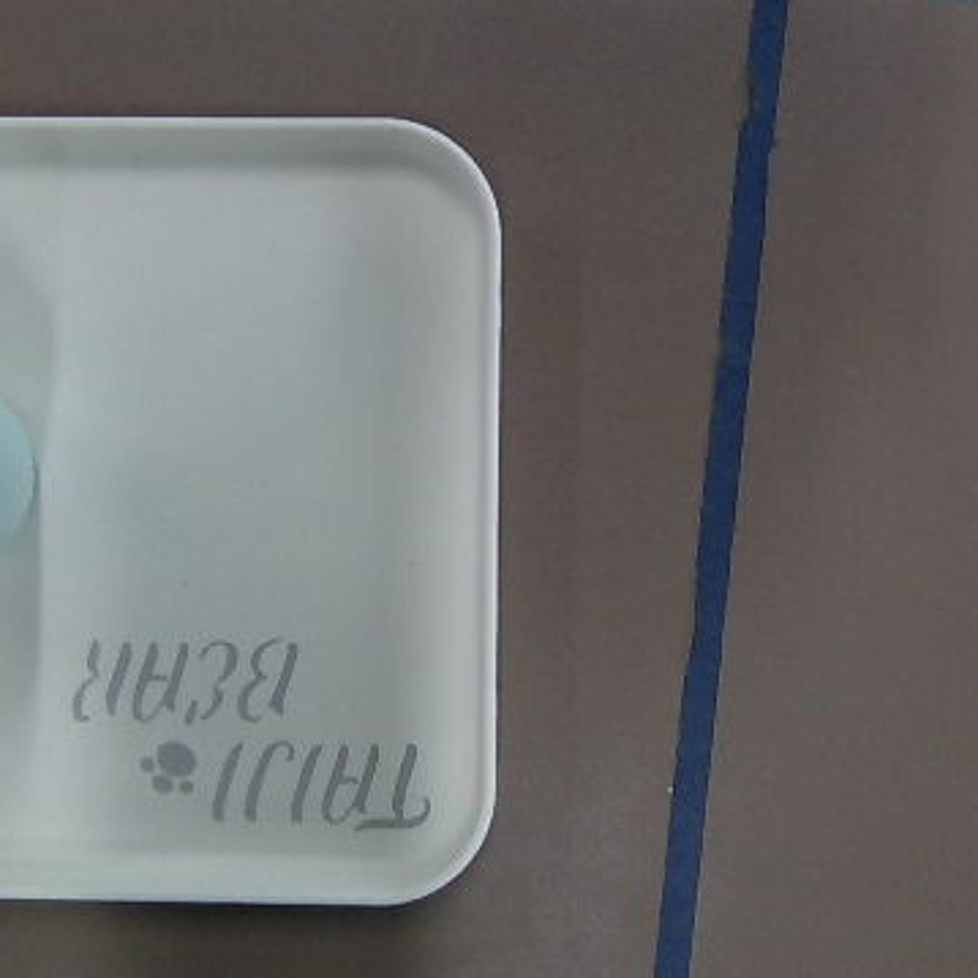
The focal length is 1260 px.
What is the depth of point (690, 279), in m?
0.363
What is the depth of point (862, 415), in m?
0.363
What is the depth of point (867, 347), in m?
0.363
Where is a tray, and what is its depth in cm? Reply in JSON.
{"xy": [213, 690], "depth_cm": 36.6}
